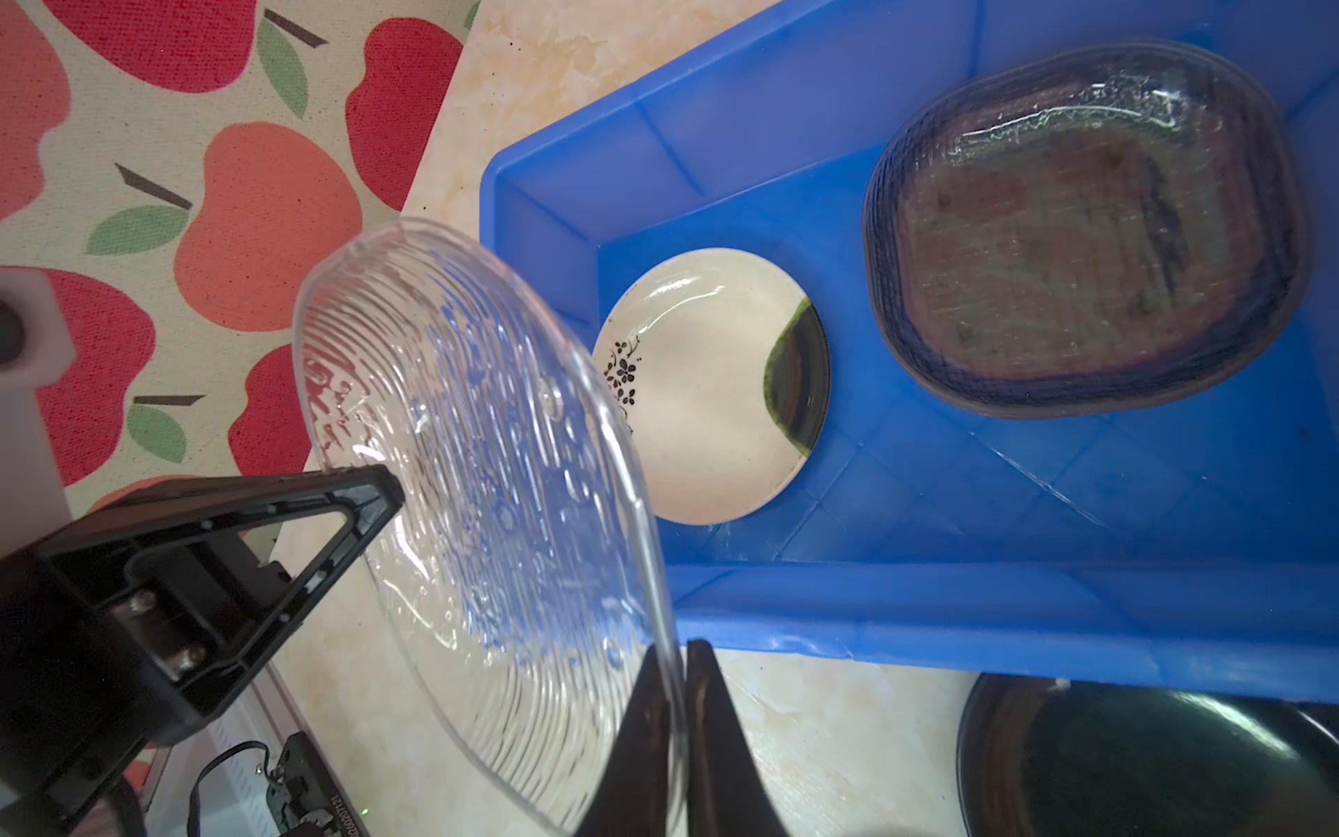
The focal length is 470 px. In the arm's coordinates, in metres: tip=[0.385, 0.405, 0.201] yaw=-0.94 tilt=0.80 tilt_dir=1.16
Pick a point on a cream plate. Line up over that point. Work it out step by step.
Cream plate: at (708, 344)
Going straight down, the gripper lands at: (822, 563)
Offset right in the picture: about -0.059 m
Offset up in the picture: about 0.118 m
Picture right, in the arm's axes = (cos(yaw), sin(yaw)) = (cos(-0.94), sin(-0.94)) = (0.590, -0.808)
Picture up, in the arm's axes = (-sin(yaw), cos(yaw)) = (0.808, 0.590)
Move = offset right * picture right + offset up * picture up = -0.059 * (0.590, -0.808) + 0.118 * (0.808, 0.590) = (0.061, 0.117) m
New position = tip + move = (0.385, 0.405) + (0.061, 0.117) = (0.446, 0.522) m
Distance to move = sqrt(0.061^2 + 0.117^2) = 0.132 m
Already lined up (within 0.02 m)? 0.132 >= 0.02, so no
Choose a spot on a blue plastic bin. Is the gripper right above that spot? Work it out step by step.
Blue plastic bin: at (1123, 547)
Going straight down, the gripper lands at: (822, 563)
Offset right in the picture: about 0.123 m
Offset up in the picture: about 0.012 m
Picture right, in the arm's axes = (cos(yaw), sin(yaw)) = (cos(-0.94), sin(-0.94)) = (0.590, -0.808)
Picture up, in the arm's axes = (-sin(yaw), cos(yaw)) = (0.808, 0.590)
Move = offset right * picture right + offset up * picture up = 0.123 * (0.590, -0.808) + 0.012 * (0.808, 0.590) = (0.082, -0.092) m
New position = tip + move = (0.385, 0.405) + (0.082, -0.092) = (0.467, 0.313) m
Distance to move = sqrt(0.082^2 + (-0.092)^2) = 0.123 m
Lined up (within 0.02 m)? 0.123 >= 0.02, so no
